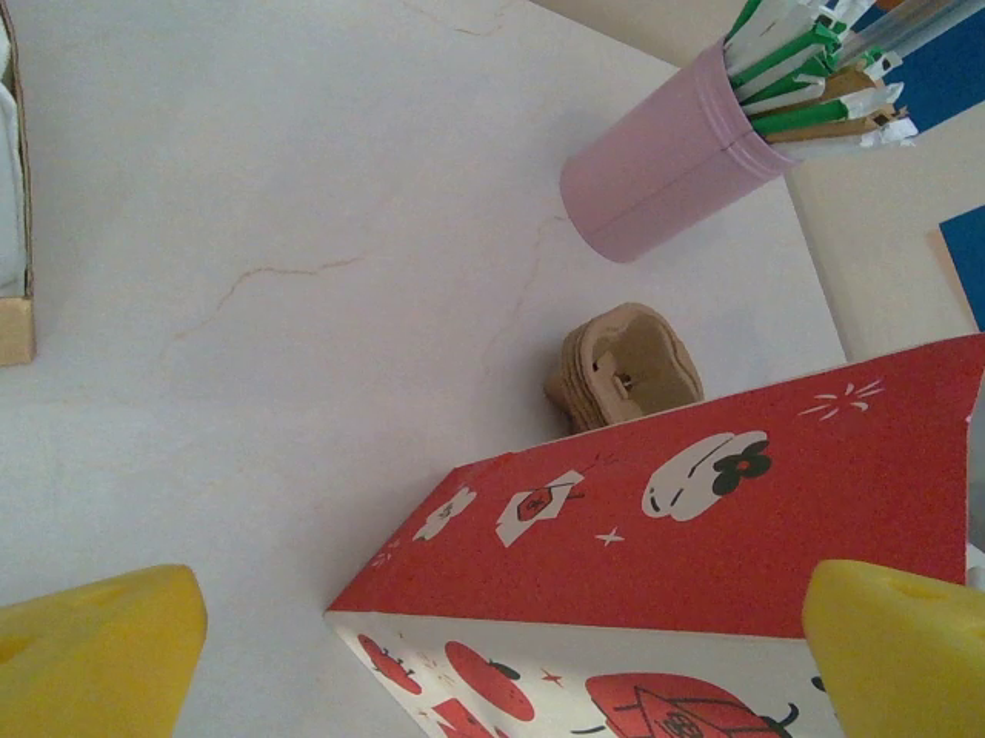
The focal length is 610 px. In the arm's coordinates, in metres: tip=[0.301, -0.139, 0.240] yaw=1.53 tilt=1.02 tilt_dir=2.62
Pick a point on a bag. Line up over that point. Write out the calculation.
Bag: pixel (693, 525)
Going straight down, the gripper lands at: (194, 618)
Offset right in the picture ≈ 0.071 m
Offset up in the picture ≈ 0.018 m
Picture right, in the arm's axes = (cos(yaw), sin(yaw)) = (cos(1.53), sin(1.53)) = (0.041, 0.999)
Picture up, in the arm's axes = (-sin(yaw), cos(yaw)) = (-0.999, 0.041)
Move = offset right × picture right + offset up × picture up = 0.071 × (0.041, 0.999) + 0.018 × (-0.999, 0.041) = (-0.015, 0.072) m
Target = tip + move = (0.301, -0.139) + (-0.015, 0.072) = (0.286, -0.067) m
Distance to move = √((-0.015)² + 0.072²) = 0.074 m
Lined up before moving (within 0.02 m)? 0.074 ≥ 0.02, so no
